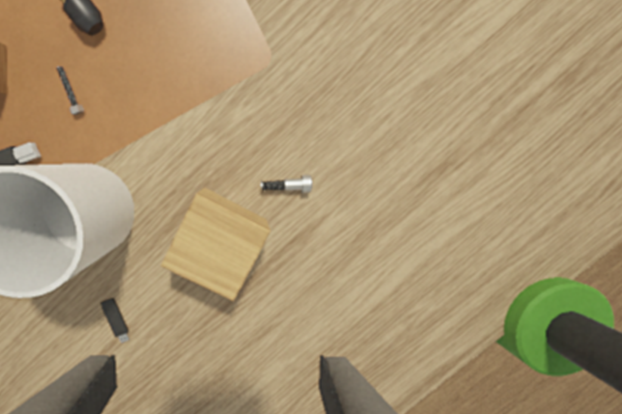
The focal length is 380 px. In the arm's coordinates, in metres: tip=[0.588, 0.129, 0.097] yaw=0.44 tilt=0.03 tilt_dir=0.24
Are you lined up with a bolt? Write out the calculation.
Bolt: at (289, 184)
Spot straight below the gripper: (235, 241)
Offset right in the picture ~ 0.044 m
Offset up in the picture ~ 0.038 m
Picture right, in the arm's axes = (cos(yaw), sin(yaw)) = (cos(0.44), sin(0.44)) = (0.905, 0.426)
Picture up, in the arm's axes = (-sin(yaw), cos(yaw)) = (-0.426, 0.905)
Move = offset right * picture right + offset up * picture up = 0.044 * (0.905, 0.426) + 0.038 * (-0.426, 0.905) = (0.024, 0.053) m
New position = tip + move = (0.588, 0.129) + (0.024, 0.053) = (0.612, 0.182) m
Distance to move = sqrt(0.024**2 + 0.053**2) = 0.058 m
Lined up (within 0.02 m)? 0.058 >= 0.02, so no
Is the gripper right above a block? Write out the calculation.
Block: at (217, 243)
Spot straight below the gripper: (235, 241)
Offset right in the picture ~ -0.012 m
Offset up in the picture ~ -0.002 m
Picture right, in the arm's axes = (cos(yaw), sin(yaw)) = (cos(0.44), sin(0.44)) = (0.905, 0.426)
Picture up, in the arm's axes = (-sin(yaw), cos(yaw)) = (-0.426, 0.905)
Move = offset right * picture right + offset up * picture up = -0.012 * (0.905, 0.426) + (-0.002) * (-0.426, 0.905) = (-0.010, -0.007) m
New position = tip + move = (0.588, 0.129) + (-0.010, -0.007) = (0.578, 0.122) m
Distance to move = sqrt((-0.010)**2 + (-0.007)**2) = 0.012 m
Lined up (within 0.02 m)? 0.012 < 0.02, so yes
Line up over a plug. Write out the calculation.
Plug: at (115, 318)
Spot straight below the gripper: (235, 241)
Offset right in the picture ~ -0.107 m
Offset up in the picture ~ -0.082 m
Picture right, in the arm's axes = (cos(yaw), sin(yaw)) = (cos(0.44), sin(0.44)) = (0.905, 0.426)
Picture up, in the arm's axes = (-sin(yaw), cos(yaw)) = (-0.426, 0.905)
Move = offset right * picture right + offset up * picture up = -0.107 * (0.905, 0.426) + (-0.082) * (-0.426, 0.905) = (-0.062, -0.120) m
New position = tip + move = (0.588, 0.129) + (-0.062, -0.120) = (0.526, 0.009) m
Distance to move = sqrt((-0.062)**2 + (-0.120)**2) = 0.135 m
Lined up before the move (within 0.02 m)? 0.135 >= 0.02, so no
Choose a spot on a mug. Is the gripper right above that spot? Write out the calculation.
Mug: at (34, 224)
Spot straight below the gripper: (235, 241)
Offset right in the picture ~ -0.161 m
Offset up in the picture ~ 0.005 m
Picture right, in the arm's axes = (cos(yaw), sin(yaw)) = (cos(0.44), sin(0.44)) = (0.905, 0.426)
Picture up, in the arm's axes = (-sin(yaw), cos(yaw)) = (-0.426, 0.905)
Move = offset right * picture right + offset up * picture up = -0.161 * (0.905, 0.426) + 0.005 * (-0.426, 0.905) = (-0.148, -0.064) m
New position = tip + move = (0.588, 0.129) + (-0.148, -0.064) = (0.440, 0.065) m
Distance to move = sqrt((-0.148)**2 + (-0.064)**2) = 0.161 m
Lined up (within 0.02 m)? 0.161 >= 0.02, so no
